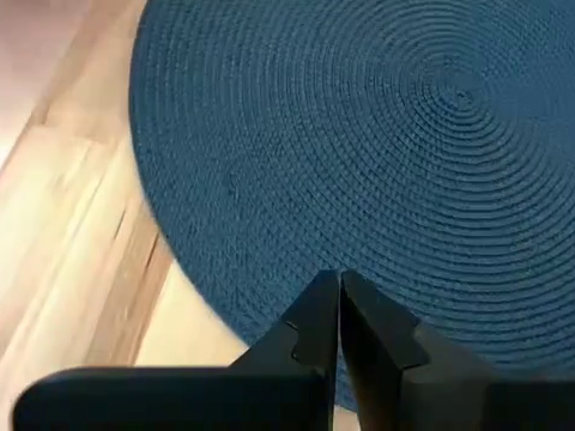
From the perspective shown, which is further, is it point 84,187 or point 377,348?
point 84,187

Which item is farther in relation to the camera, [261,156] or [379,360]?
[261,156]

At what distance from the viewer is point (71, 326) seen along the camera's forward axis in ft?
0.575

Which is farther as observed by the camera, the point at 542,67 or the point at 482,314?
the point at 542,67

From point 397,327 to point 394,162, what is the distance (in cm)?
16.0

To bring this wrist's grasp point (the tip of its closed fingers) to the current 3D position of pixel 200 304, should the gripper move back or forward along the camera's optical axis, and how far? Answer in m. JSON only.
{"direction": "forward", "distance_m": 0.076}

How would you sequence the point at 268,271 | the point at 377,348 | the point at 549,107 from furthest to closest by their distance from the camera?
the point at 549,107
the point at 268,271
the point at 377,348

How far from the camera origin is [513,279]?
20.4cm

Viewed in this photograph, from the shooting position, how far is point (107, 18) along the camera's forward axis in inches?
8.84

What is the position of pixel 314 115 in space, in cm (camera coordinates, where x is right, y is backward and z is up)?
(1.5, -21.9, 5.6)

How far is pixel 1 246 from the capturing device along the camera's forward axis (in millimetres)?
182

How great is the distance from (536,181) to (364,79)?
11.9 cm

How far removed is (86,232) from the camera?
0.617 feet

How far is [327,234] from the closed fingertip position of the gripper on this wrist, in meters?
0.092

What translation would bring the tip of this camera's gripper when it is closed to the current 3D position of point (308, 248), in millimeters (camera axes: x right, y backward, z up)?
(-4, -88, 4)

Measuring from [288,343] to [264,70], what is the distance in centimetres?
19.2

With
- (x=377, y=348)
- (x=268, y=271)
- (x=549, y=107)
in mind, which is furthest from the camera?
(x=549, y=107)

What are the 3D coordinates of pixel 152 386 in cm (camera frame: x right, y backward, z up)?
(-1.2, -3.4, -1.5)

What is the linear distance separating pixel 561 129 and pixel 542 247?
0.083 metres

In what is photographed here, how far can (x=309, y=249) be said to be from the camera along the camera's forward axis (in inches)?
7.72

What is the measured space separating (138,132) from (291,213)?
0.091 meters

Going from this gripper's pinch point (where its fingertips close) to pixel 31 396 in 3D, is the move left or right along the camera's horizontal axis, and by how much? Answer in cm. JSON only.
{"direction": "left", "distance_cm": 3.7}

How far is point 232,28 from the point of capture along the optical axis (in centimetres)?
23.1

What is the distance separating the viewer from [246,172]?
20.5 centimetres

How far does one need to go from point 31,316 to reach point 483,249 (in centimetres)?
22.5

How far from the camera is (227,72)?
221 millimetres

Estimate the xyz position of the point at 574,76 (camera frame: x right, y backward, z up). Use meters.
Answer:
(0.195, -0.254, 0.095)
